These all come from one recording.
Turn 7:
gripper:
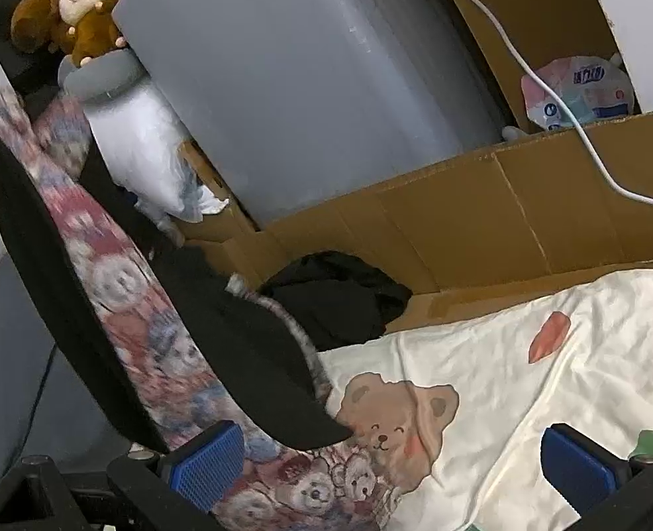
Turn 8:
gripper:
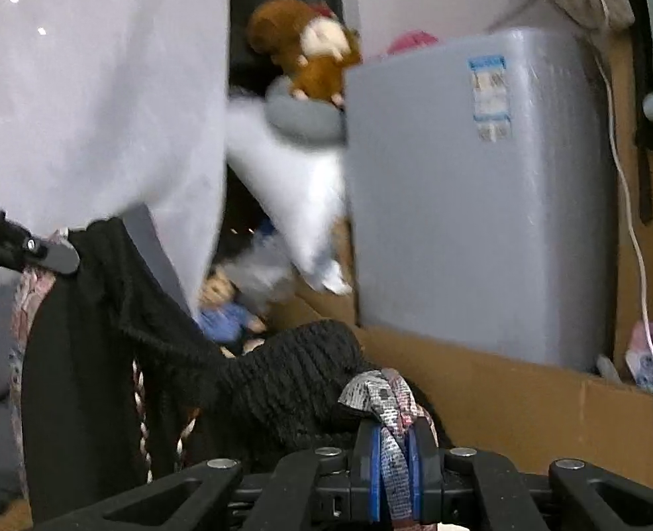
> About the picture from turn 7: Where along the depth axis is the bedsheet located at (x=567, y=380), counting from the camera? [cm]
50.4 cm from the camera.
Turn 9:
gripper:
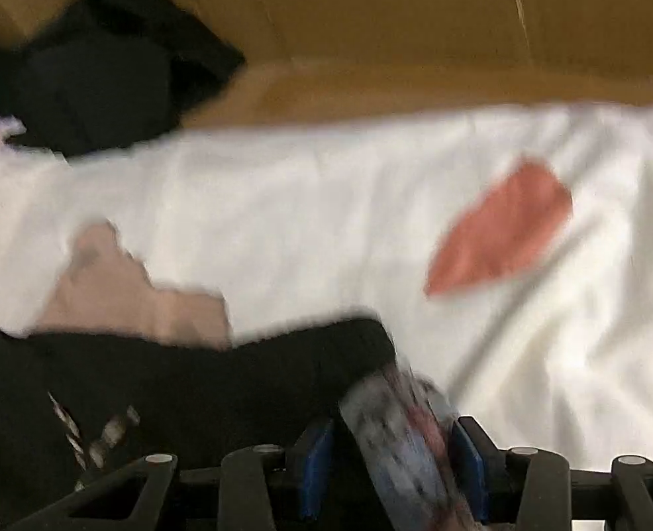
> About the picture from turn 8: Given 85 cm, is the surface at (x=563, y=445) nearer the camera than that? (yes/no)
Yes.
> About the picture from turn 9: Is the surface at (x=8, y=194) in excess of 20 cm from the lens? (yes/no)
Yes.
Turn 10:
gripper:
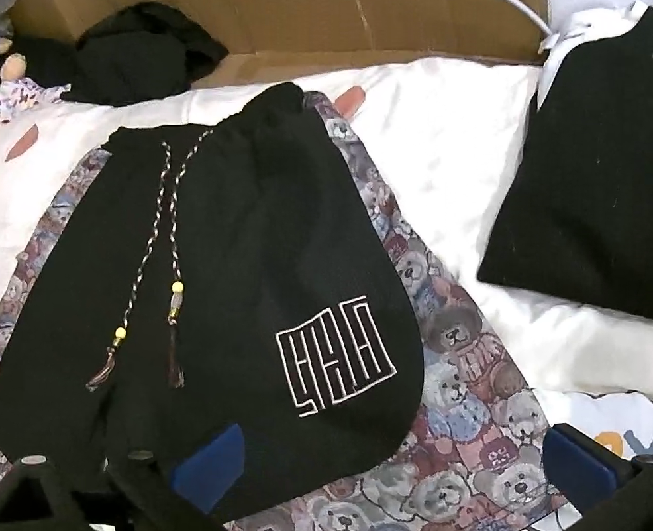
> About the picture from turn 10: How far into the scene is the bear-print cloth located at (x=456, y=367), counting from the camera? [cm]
32.2 cm from the camera.
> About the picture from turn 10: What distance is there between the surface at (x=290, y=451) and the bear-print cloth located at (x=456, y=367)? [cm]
Roughly 13.3 cm.
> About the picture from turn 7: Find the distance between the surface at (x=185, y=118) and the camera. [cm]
The depth is 93.9 cm.
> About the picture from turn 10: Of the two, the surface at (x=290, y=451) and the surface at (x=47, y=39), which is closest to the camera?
The surface at (x=290, y=451) is closer to the camera.
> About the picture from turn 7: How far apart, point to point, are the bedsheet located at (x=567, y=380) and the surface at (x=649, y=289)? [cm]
They're about 15.7 cm apart.
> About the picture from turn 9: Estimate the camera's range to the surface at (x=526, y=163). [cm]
21.7 cm or so.
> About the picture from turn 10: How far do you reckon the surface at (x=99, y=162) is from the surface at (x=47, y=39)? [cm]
~53.1 cm
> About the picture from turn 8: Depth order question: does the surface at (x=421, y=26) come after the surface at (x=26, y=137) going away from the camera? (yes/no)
Yes.
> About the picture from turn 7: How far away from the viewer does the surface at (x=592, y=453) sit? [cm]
Maybe 9.3 cm.
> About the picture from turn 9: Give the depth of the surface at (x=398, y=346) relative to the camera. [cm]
That's 20.2 cm.
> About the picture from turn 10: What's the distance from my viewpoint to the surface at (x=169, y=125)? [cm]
Roughly 58.8 cm.
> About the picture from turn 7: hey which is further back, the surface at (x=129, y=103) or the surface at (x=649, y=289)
The surface at (x=129, y=103) is the more distant one.
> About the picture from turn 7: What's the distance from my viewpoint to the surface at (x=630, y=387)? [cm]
Roughly 44.0 cm from the viewpoint.
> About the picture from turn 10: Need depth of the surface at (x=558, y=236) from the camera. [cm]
32.0 cm from the camera.
